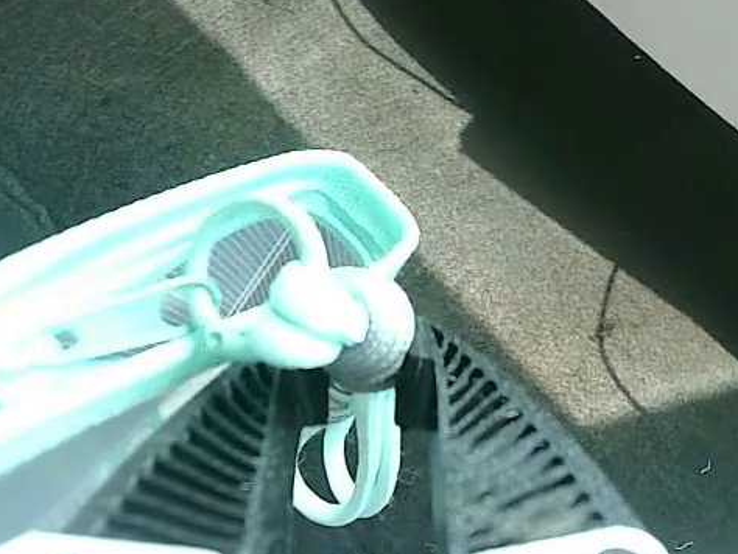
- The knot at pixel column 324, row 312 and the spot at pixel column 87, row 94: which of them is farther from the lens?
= spot at pixel column 87, row 94
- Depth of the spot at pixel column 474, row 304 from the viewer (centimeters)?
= 33.5
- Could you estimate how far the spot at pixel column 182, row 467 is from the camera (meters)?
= 0.094
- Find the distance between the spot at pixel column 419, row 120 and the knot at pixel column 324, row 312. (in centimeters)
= 26.7
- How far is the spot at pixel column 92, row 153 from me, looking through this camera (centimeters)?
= 33.6
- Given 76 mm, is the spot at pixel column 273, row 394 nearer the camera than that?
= nope
